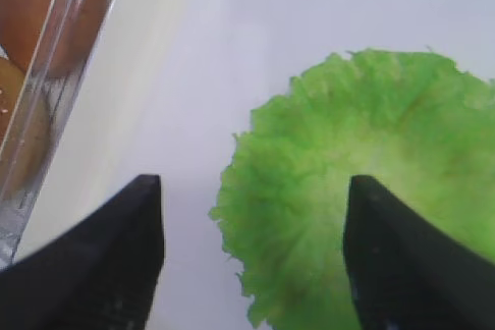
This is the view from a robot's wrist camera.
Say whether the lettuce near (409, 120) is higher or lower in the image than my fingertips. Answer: higher
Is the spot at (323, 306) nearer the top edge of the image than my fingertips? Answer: no
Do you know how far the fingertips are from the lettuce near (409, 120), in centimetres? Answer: 7.6 cm
